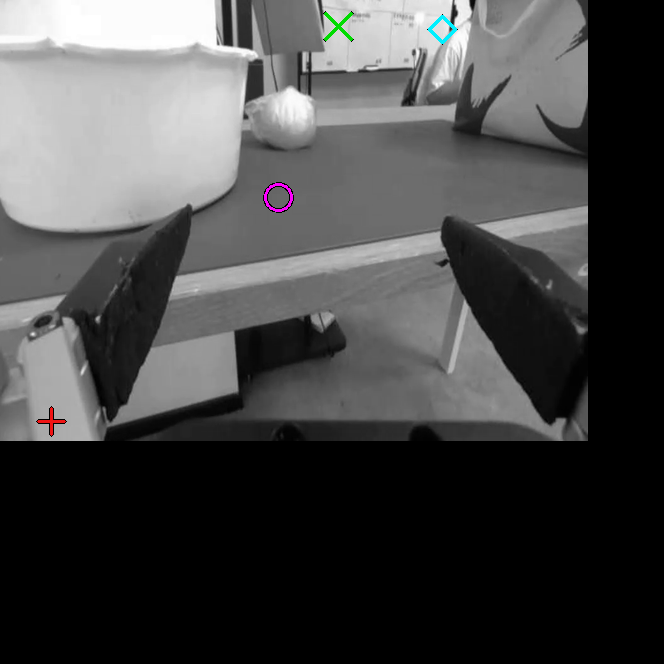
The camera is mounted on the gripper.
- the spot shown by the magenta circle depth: 30 cm.
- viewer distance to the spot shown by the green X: 281 cm.
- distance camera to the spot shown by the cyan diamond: 311 cm.
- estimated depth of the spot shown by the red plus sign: 6 cm.
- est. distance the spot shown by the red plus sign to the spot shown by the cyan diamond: 374 cm.
